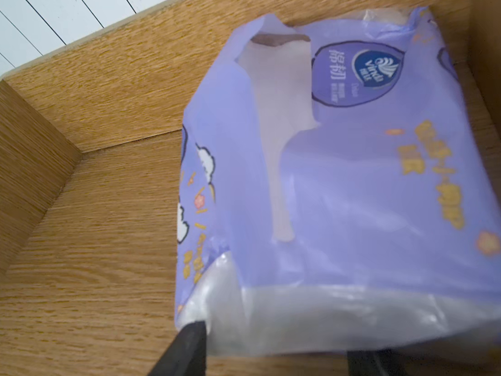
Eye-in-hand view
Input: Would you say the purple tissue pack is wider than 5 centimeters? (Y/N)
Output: Y.
